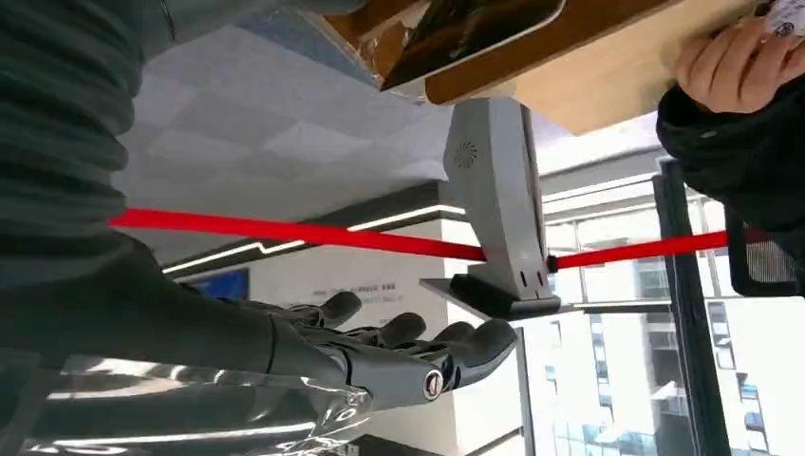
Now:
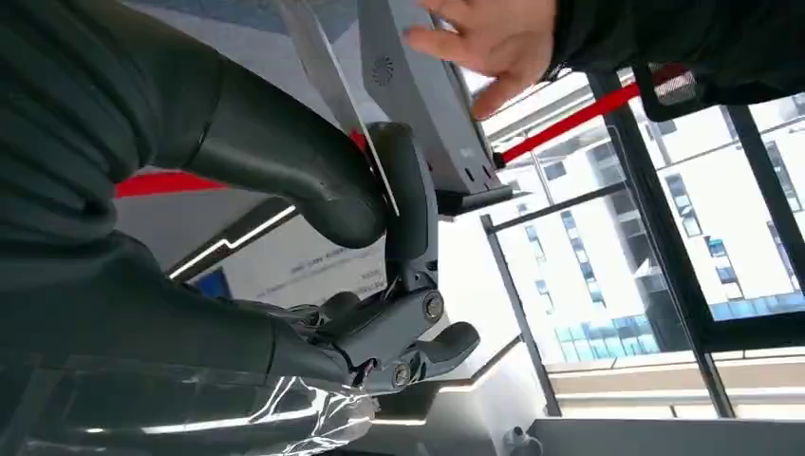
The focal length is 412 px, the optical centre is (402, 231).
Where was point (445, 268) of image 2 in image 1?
hidden
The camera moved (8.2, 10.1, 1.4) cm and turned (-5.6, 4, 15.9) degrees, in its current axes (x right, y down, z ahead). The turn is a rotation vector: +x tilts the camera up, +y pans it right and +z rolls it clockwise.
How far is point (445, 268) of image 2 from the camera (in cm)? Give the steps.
Match in image 1: hidden, so can't triangulate
Depth ~ 338.1 cm
